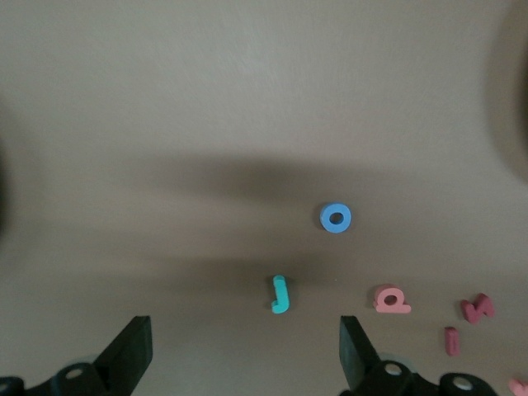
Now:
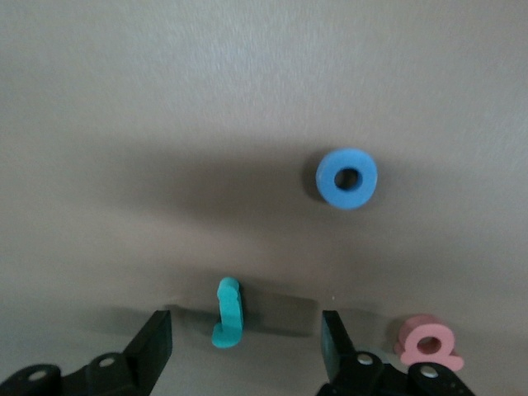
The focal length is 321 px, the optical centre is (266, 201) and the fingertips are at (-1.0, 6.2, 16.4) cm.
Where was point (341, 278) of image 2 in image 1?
[339, 268]
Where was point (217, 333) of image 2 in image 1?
[274, 306]
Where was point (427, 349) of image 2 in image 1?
[390, 302]
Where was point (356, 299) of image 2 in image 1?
[348, 279]
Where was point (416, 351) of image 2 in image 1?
[384, 304]
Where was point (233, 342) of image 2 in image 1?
[283, 310]
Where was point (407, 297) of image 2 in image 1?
[376, 275]
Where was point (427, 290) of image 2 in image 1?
[386, 270]
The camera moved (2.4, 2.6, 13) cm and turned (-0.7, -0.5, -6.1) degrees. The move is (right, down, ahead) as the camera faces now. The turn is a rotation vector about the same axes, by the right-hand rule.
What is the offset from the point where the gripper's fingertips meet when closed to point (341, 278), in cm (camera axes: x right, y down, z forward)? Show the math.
In image 1: (339, 268)
Lens distortion: small
With the camera's turn undone = (339, 268) rotated by (0.7, 0.5, 6.1) degrees = (334, 272)
Parallax in x = 334 - 341 = -7 px, too small to triangulate
Depth by eye ~ 15.1 cm
Right of the camera = (x - centre x) * depth / focal length = (341 - 266) * 15.1 / 321 = 3.5 cm
Down from the camera = (y - centre y) * depth / focal length = (278 - 201) * 15.1 / 321 = 3.6 cm
From the fingertips = (right, down, depth) - fingertips = (3.5, 3.6, 15.1) - (-1.0, 6.2, 16.4) = (4.5, -2.6, -1.3) cm
If I closed now, would that point be between the fingertips? no
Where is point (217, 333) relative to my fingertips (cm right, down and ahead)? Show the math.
In image 1: (274, 306)
Lens distortion: small
With the camera's turn undone = (274, 306) rotated by (0.7, 0.5, 6.1) degrees = (266, 302)
Parallax in x = 266 - 217 = 49 px
Pixels from centre = 266 - 266 = 0 px
Depth = (focal length * move right - pixels from centre * move ahead) / parallax = (321 * 2.4 - 0 * 13) / 49 = (770.4 - 0) / 49 = 770.4 / 49 = 15.7 cm
Right of the camera = (x - centre x) * depth / focal length = (217 - 266) * 15.7 / 321 = -2.4 cm
Down from the camera = (y - centre y) * depth / focal length = (333 - 201) * 15.7 / 321 = 6.5 cm
From the fingertips = (right, down, depth) - fingertips = (-2.4, 6.5, 15.7) - (-1.0, 6.2, 16.4) = (-1.4, 0.3, -0.7) cm
If I closed now, would that point be between the fingertips? yes
